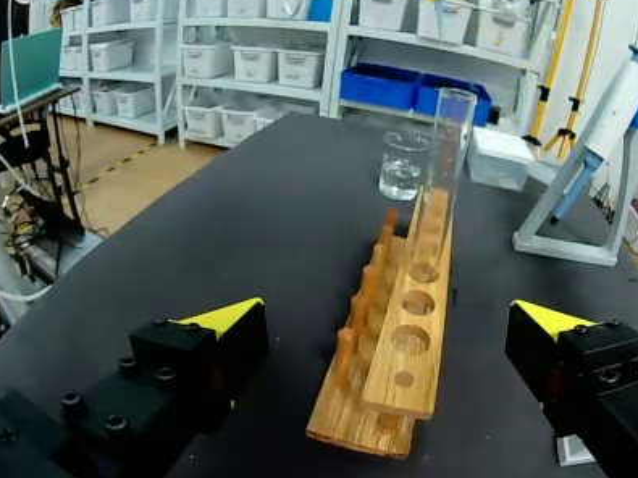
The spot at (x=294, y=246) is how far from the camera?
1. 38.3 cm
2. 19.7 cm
1
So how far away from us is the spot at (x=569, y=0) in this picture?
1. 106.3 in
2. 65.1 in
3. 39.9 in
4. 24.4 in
3
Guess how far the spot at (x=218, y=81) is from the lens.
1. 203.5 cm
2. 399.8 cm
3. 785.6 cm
1
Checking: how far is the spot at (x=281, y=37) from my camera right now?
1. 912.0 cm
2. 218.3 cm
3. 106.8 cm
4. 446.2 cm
2
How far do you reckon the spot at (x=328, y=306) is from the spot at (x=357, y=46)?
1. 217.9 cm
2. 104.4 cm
1
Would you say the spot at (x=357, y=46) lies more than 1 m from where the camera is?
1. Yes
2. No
1
